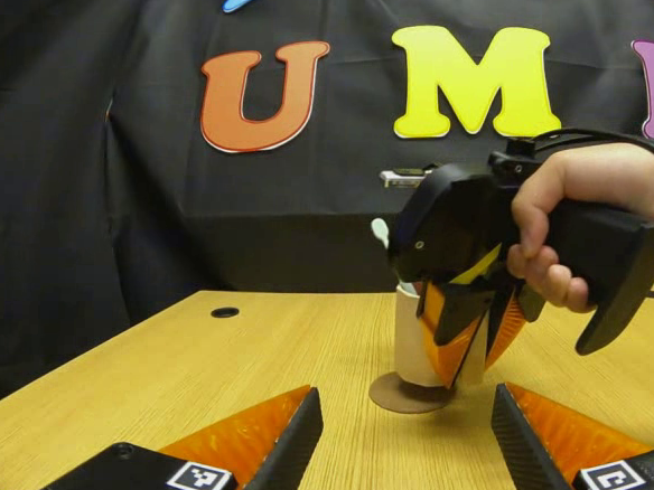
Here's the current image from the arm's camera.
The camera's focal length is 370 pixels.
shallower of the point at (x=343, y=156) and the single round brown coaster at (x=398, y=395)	the single round brown coaster at (x=398, y=395)
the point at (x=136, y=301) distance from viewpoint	70.5 centimeters
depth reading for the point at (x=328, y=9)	64.9 centimeters
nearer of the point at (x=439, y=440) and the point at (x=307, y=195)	the point at (x=439, y=440)
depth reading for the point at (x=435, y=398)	30.1 centimeters
